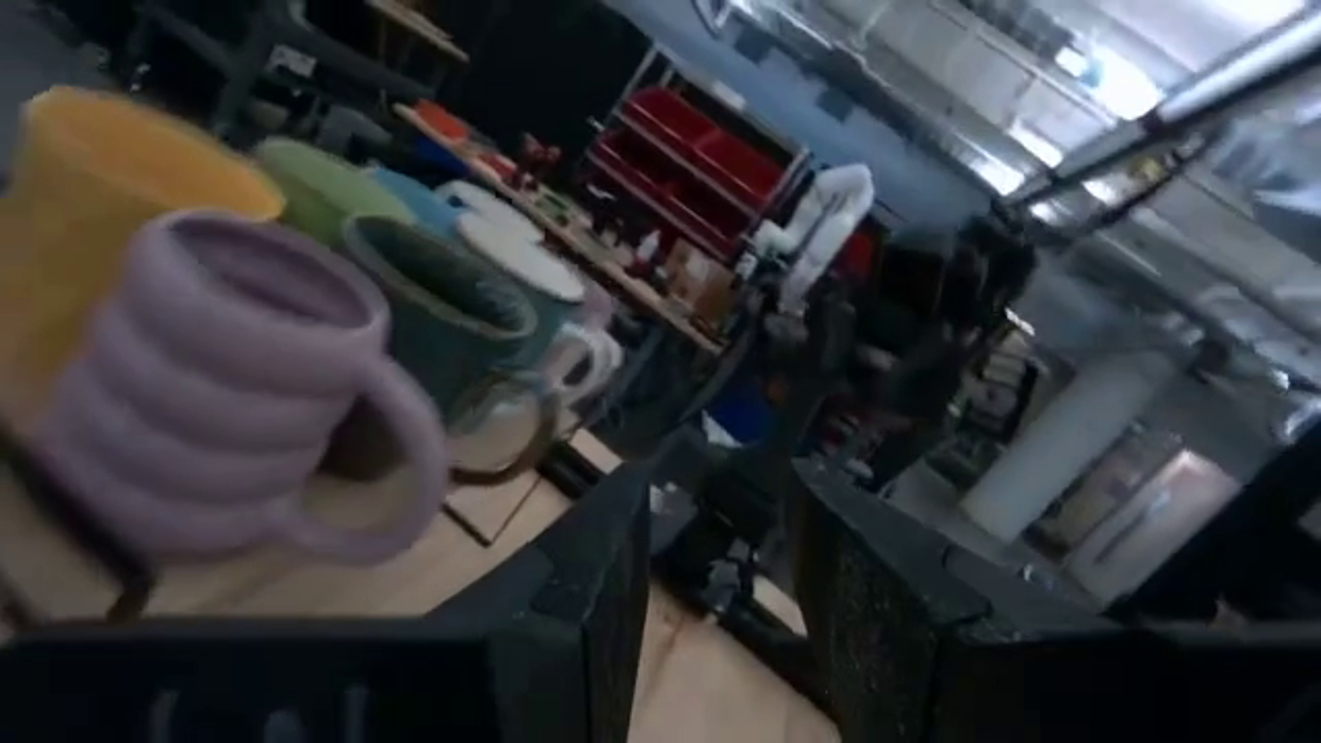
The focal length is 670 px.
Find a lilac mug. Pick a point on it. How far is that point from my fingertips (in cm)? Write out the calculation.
Where the fingertips would meet: pixel (726, 495), depth ≈ 11.0 cm
Lilac mug: pixel (232, 358), depth ≈ 21.9 cm
Forward = object depth - fingertip depth = 21.9 - 11.0 = 10.9 cm
Right of the fingertips ≈ -15.3 cm
Down from the fingertips ≈ -2.6 cm
Distance = sqrt(forward^2 + right^2 + down^2) = sqrt(10.9^2 + (-15.3)^2 + (-2.6)^2) = 19.0 cm
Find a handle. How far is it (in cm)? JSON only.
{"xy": [356, 545], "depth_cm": 25.9}
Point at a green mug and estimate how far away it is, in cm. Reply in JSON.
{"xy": [465, 337], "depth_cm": 31.6}
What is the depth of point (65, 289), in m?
0.258
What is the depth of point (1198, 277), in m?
4.204
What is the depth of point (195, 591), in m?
0.237
